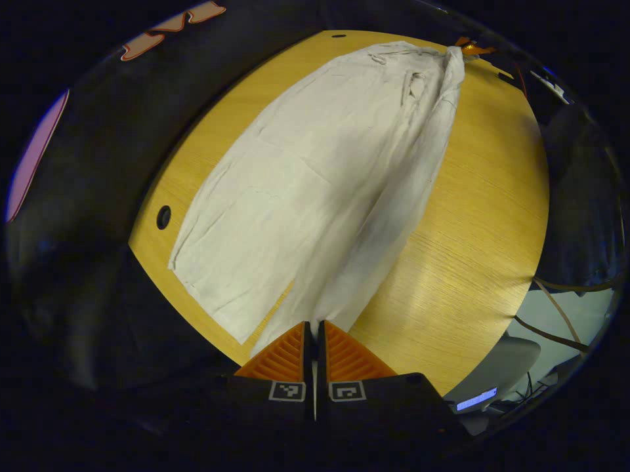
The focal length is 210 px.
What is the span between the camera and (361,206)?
22.9 centimetres

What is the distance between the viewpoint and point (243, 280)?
247 millimetres

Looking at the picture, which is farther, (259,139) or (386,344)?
(259,139)

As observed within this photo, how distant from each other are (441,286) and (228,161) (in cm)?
34.9

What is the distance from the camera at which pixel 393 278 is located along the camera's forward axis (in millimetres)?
214

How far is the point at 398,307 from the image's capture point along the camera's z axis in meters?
0.21

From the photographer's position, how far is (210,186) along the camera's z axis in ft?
0.93

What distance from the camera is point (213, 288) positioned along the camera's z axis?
254 mm

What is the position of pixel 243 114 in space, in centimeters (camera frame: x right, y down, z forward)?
(-12.8, -24.9, 30.2)

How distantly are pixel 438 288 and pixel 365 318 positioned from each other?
9.3cm

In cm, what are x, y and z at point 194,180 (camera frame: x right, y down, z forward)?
(-19.9, -10.5, 29.5)

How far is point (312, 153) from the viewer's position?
258mm

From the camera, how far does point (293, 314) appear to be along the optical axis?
8.96 inches

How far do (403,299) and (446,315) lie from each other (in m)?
0.06

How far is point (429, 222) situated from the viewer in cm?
21.4

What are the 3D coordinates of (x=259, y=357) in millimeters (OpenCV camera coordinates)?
(-29, 72, 90)

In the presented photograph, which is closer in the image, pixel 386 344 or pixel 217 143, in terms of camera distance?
pixel 386 344

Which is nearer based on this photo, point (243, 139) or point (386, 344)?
point (386, 344)

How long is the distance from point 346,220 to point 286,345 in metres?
0.16

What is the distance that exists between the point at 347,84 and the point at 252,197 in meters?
0.28

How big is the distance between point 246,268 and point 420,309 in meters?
0.22
